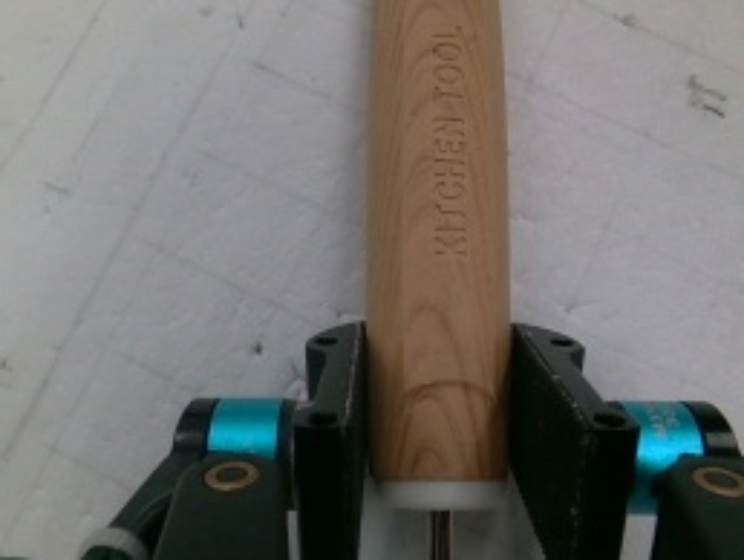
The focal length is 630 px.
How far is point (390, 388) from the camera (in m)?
0.084
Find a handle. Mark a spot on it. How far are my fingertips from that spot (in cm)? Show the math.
Where the fingertips would meet: at (431, 388), depth ≈ 11.4 cm
Handle: at (439, 217), depth ≈ 8.6 cm
Ahead = object depth - fingertip depth = 8.6 - 11.4 = -2.8 cm
Right of the fingertips ≈ -0.1 cm
Down from the fingertips ≈ -2.5 cm
Distance = sqrt(ahead^2 + right^2 + down^2) = sqrt((-2.8)^2 + (-0.1)^2 + (-2.5)^2) = 3.8 cm
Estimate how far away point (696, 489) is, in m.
0.065
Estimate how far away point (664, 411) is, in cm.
7.5
